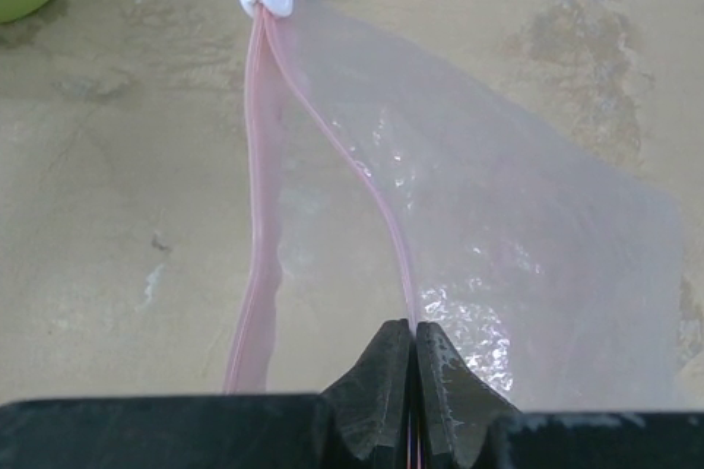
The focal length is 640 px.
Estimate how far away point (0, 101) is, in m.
0.388
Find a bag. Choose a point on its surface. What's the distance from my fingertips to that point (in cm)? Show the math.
Where the fingertips would meet: pixel (413, 334), depth ≈ 14.6 cm
Bag: pixel (427, 195), depth ≈ 41.9 cm
Forward = object depth - fingertip depth = 41.9 - 14.6 = 27.3 cm
Right of the fingertips ≈ 0.5 cm
Down from the fingertips ≈ -2.4 cm
Distance = √(forward² + right² + down²) = √(27.3² + 0.5² + (-2.4)²) = 27.4 cm
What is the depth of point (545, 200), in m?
0.429
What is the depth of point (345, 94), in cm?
43.1
